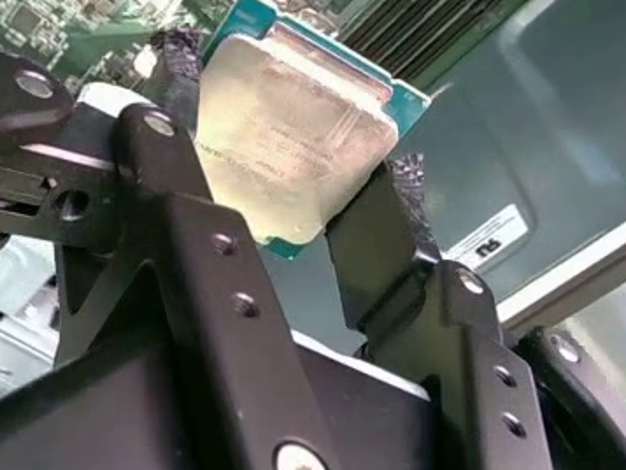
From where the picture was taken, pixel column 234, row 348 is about 7.2 cm away.
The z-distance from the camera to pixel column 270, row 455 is 6.3 cm.
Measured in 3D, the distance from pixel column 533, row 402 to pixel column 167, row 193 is 5.6 cm.
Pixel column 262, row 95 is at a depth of 13.7 cm.
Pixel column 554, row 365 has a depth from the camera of 11.6 cm.
